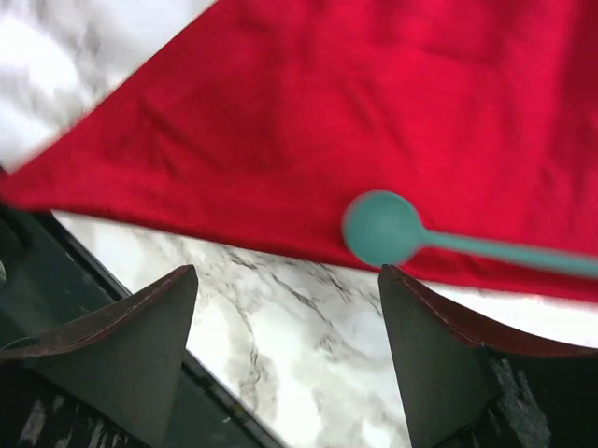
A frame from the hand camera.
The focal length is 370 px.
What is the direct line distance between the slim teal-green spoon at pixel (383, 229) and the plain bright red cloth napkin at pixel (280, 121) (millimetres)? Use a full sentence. The vector from the slim teal-green spoon at pixel (383, 229) to the plain bright red cloth napkin at pixel (280, 121) has a length of 86 mm.
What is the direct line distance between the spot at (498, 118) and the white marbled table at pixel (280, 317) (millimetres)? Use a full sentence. The vector from the spot at (498, 118) to the white marbled table at pixel (280, 317) has a length of 173 mm.
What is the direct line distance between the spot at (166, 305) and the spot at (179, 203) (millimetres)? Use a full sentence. The vector from the spot at (166, 305) to the spot at (179, 203) has a length of 119 mm.
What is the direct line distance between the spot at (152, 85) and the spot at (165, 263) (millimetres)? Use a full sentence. The vector from the spot at (152, 85) to the spot at (165, 263) has a length of 111 mm.
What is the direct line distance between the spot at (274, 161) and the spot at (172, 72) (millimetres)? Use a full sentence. The vector from the spot at (274, 161) to the spot at (172, 72) has a length of 83 mm.
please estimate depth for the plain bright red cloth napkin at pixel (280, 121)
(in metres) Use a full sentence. Measured from the camera, the plain bright red cloth napkin at pixel (280, 121) is 0.216 m away.
